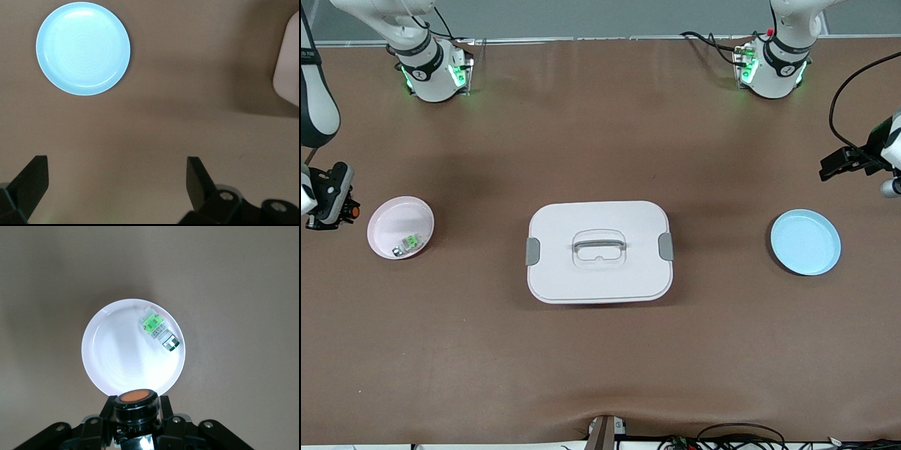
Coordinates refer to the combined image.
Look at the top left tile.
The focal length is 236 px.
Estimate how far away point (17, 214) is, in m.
0.085
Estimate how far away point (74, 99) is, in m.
0.506
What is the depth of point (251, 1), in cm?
47.2
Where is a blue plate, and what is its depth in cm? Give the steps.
Position in the image: (83, 47)
Endpoints: (36, 48), (130, 48)
Apparent size = 130 − 36 = 94 px
True size ≈ 18.5 cm
Depth = focal length × true size ÷ apparent size = 236 × 18.5 ÷ 94 = 46.4 cm
